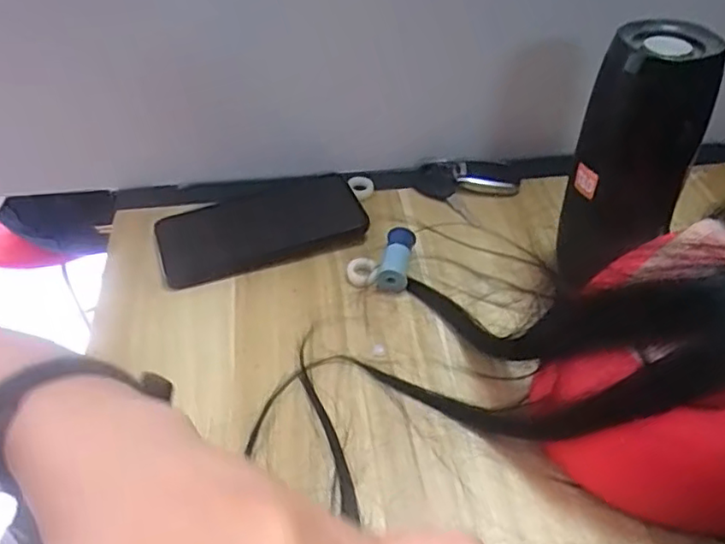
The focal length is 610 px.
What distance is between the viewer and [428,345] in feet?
1.37

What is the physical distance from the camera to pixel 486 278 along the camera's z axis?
18.36 inches

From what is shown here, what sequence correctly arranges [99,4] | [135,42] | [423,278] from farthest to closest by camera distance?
[423,278] → [135,42] → [99,4]

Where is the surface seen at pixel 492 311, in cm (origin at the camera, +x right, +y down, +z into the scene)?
(9.4, 2.9, 44.6)

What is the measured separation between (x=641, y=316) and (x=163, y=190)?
0.42m

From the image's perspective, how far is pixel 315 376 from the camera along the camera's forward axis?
0.40m

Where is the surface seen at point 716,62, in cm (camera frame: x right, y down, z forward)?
(19.8, -11.7, 34.4)

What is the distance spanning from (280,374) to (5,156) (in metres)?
0.28

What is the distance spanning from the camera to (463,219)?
509 millimetres

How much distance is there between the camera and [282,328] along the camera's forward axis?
0.42 metres

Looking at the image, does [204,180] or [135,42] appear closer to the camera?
[135,42]

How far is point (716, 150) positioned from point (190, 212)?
0.49m

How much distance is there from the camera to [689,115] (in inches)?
14.17

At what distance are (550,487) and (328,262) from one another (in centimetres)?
22.2

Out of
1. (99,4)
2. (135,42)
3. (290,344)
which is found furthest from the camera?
(290,344)

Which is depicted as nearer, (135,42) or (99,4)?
(99,4)

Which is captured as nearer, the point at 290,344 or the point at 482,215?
the point at 290,344

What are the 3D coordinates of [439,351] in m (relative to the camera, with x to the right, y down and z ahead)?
(0.052, 0.054, 0.415)

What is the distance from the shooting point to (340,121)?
20.05 inches

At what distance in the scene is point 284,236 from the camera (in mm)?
535

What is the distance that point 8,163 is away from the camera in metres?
0.49

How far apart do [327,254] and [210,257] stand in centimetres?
10.8

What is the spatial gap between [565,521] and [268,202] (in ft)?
1.08
